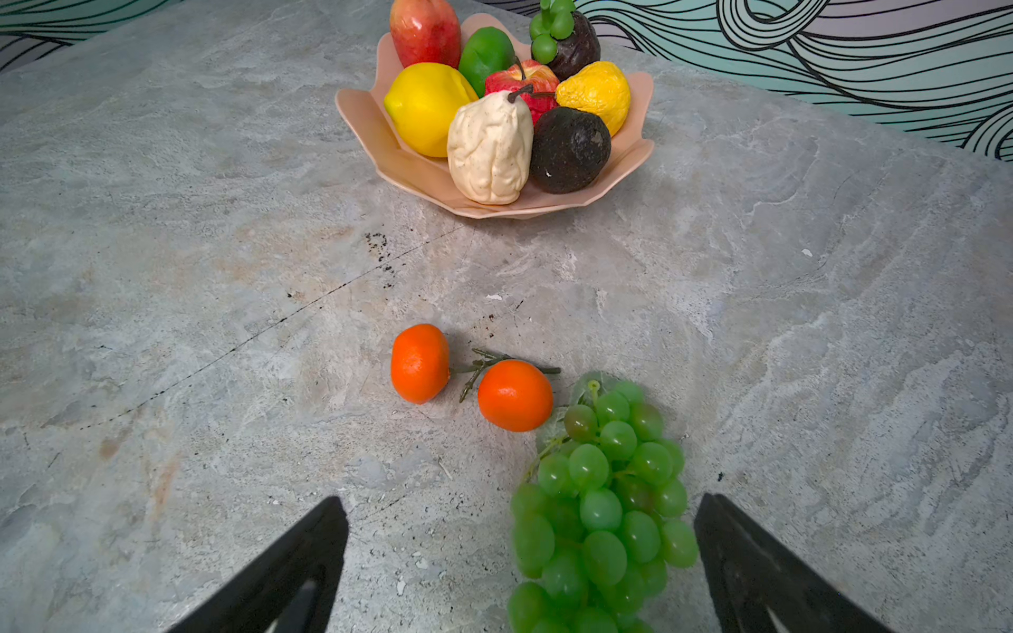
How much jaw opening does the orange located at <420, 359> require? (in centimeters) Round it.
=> approx. 3 centimeters
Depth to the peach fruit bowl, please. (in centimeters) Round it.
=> approx. 28 centimeters
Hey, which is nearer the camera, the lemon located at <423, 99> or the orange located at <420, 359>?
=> the orange
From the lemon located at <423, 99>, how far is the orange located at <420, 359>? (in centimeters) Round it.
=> approx. 19 centimeters
